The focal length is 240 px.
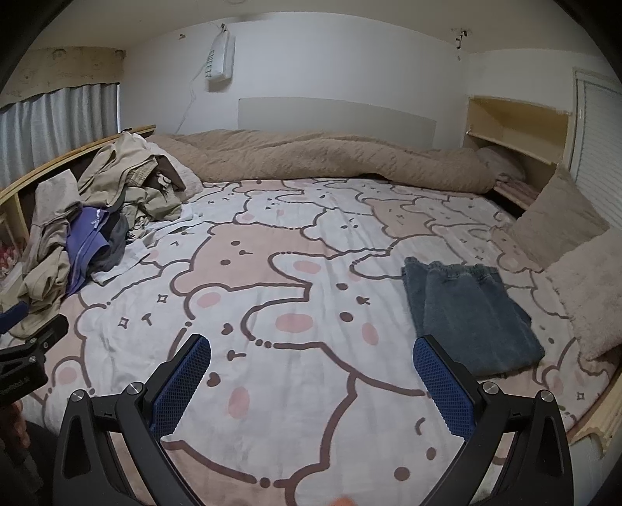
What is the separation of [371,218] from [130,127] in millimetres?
1578

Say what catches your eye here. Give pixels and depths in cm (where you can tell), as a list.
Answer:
- beige duvet (331, 160): 99.9 cm
- open cubby (517, 129)

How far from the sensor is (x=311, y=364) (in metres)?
0.326

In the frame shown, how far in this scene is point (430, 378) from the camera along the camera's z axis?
8.9cm

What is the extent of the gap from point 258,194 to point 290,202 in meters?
0.157

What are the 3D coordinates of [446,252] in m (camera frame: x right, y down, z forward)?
(0.375, -0.042, 0.602)

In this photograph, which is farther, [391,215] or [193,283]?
[391,215]

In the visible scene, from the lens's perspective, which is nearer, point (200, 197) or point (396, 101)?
point (200, 197)

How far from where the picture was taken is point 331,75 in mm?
984

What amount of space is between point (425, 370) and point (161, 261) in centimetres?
60.4

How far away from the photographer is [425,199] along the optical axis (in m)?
0.931

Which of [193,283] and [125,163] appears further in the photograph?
[125,163]

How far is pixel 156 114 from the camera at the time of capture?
100.3cm

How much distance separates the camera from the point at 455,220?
0.791 m

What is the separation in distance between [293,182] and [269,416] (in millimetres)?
958

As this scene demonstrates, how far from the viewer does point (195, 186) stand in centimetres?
86.8

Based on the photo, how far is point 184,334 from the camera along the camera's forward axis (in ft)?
1.143

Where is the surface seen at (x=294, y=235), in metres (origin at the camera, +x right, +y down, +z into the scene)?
(-0.051, -0.085, 0.635)
